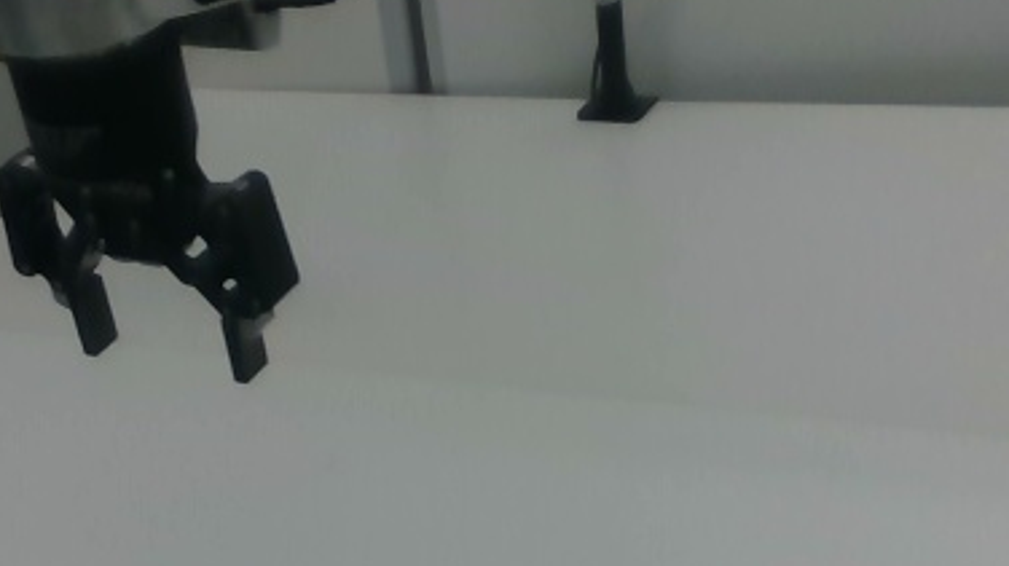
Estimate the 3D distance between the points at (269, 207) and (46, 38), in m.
0.12
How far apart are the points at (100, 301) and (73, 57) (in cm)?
15.7
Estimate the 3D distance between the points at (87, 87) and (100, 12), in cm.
3.4
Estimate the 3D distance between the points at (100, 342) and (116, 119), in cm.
15.3
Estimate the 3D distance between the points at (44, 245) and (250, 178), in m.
0.14
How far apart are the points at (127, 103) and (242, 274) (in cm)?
9.0
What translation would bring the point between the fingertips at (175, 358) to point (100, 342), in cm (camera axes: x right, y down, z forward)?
-3.9, -0.9, 1.5
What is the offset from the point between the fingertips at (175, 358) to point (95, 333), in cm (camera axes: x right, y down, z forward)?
-4.1, -1.3, 1.0
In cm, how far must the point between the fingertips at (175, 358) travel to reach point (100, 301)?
4.9
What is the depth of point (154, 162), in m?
0.70
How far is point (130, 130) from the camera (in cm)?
69.2
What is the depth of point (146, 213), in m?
0.73
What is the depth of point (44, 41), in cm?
66.2
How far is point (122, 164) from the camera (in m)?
0.70
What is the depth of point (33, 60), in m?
0.69
